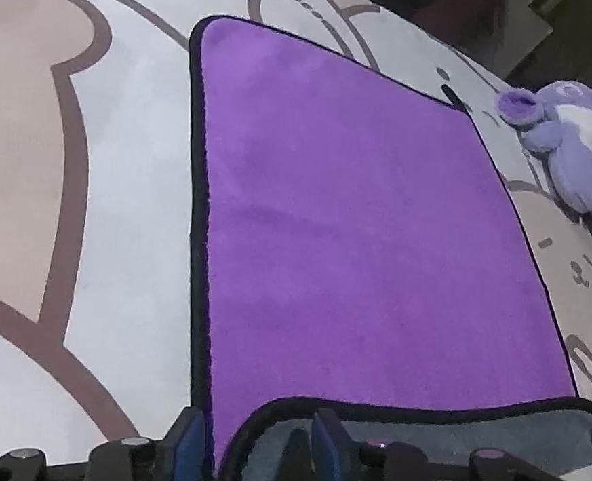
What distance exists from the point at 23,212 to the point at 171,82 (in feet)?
0.42

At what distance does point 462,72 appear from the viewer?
561 millimetres

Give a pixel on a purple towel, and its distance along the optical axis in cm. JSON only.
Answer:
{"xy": [363, 228], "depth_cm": 28.3}

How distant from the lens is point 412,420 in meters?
0.21

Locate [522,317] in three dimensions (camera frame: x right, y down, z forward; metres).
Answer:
(0.162, 0.051, 0.333)

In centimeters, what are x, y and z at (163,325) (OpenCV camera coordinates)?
(-5.2, 3.3, 19.3)

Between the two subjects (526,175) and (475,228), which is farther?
(526,175)

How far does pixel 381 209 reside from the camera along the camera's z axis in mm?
304

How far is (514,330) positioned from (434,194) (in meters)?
0.11

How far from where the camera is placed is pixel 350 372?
0.728 ft

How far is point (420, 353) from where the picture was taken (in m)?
0.25

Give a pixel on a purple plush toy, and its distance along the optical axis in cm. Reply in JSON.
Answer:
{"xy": [580, 147], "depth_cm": 49.9}

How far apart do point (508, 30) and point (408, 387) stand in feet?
8.10

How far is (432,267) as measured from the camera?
0.30 meters

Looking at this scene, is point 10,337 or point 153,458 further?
point 10,337

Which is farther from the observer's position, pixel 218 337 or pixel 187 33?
pixel 187 33

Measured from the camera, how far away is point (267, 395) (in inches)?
7.61

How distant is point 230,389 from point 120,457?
3.88 inches

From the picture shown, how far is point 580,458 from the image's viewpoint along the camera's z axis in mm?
278
